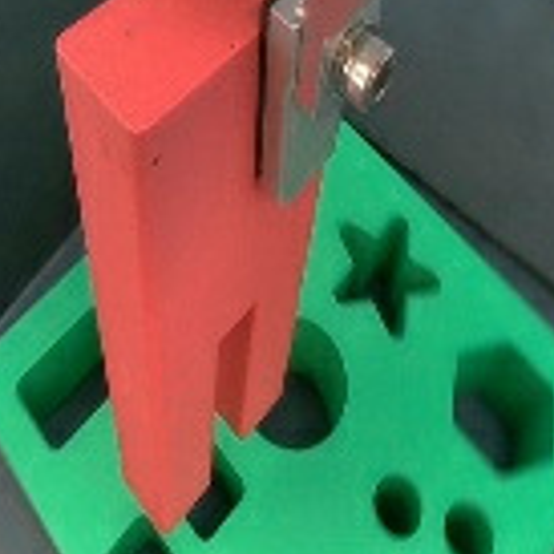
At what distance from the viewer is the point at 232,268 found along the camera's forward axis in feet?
0.54

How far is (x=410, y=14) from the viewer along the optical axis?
40.6cm

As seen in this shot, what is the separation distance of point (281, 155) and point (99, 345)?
0.745 feet

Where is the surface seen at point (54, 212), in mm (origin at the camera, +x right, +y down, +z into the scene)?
(-135, -29, 371)

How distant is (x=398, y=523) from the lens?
12.52 inches

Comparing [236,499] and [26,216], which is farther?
[26,216]

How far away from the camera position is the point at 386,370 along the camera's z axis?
0.32 metres

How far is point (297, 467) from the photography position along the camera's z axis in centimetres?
29.5

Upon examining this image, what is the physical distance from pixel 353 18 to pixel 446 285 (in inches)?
9.10

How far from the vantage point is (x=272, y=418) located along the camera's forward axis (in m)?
0.35

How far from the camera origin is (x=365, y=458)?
299 millimetres

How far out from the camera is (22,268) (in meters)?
0.36

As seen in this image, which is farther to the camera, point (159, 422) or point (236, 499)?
point (236, 499)

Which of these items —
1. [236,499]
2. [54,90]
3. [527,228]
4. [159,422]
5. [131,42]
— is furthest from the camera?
[527,228]

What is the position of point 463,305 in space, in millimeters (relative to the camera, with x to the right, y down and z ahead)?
(95, 10, 335)

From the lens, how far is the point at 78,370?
336 mm

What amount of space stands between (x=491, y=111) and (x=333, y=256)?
0.441 ft

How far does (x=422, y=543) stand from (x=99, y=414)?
152mm

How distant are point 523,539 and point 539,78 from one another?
20.1 centimetres

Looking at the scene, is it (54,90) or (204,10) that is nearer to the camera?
(204,10)

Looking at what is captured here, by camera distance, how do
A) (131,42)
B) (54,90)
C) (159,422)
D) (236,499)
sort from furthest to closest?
(54,90) → (236,499) → (159,422) → (131,42)

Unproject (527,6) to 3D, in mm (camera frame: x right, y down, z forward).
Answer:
(147, -120, 379)

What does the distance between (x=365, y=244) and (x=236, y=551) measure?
0.14 meters
